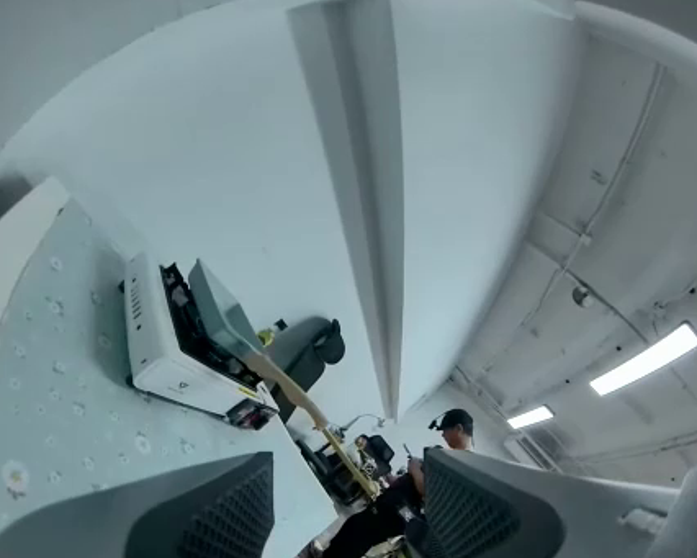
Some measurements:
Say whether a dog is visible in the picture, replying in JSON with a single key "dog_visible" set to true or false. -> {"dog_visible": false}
What's the camera depth reading for the point at (162, 351)? Answer in centimetres. -> 23
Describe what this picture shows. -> A wide-angle, tilted view past two dark gripper fingers shows a white machine on a pale flower-patterned table, with a person in a black cap sitting farther back in a white-walled room with ceiling lights.
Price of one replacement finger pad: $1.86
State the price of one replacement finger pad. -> $1.86 per pad
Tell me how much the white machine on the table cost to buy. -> The photo doesn't show what the white machine cost, so I can't tell.
